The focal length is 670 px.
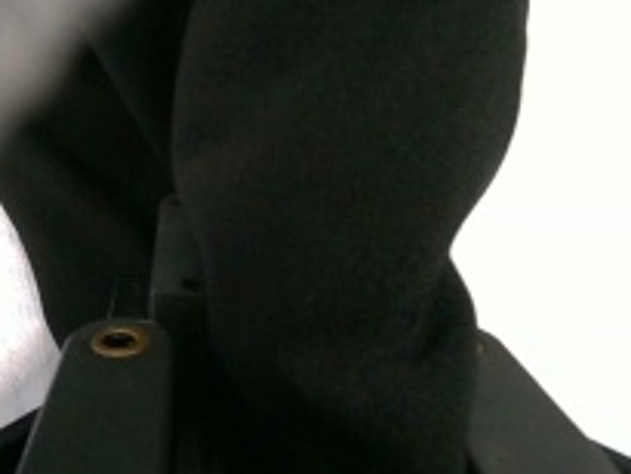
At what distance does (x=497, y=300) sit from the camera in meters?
0.126

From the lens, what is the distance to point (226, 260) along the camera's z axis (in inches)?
2.70

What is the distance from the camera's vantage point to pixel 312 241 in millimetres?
64

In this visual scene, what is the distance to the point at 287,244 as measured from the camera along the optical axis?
0.065 metres

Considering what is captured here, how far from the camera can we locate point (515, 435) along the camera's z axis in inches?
2.60

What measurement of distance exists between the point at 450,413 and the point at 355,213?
0.066 feet

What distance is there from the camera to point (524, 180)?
13.8cm

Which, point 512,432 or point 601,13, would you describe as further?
point 601,13

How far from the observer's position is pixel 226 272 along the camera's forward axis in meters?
0.069

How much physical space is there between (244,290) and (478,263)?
7.0 centimetres

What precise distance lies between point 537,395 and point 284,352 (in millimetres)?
27

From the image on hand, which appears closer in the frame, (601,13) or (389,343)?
(389,343)

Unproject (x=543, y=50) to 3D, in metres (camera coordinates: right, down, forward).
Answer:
(0.048, -0.040, 0.152)

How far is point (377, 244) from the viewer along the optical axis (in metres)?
0.062

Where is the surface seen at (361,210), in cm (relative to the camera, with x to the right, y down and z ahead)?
(0.4, -0.2, 6.2)

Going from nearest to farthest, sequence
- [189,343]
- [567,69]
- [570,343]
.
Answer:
[189,343] < [570,343] < [567,69]
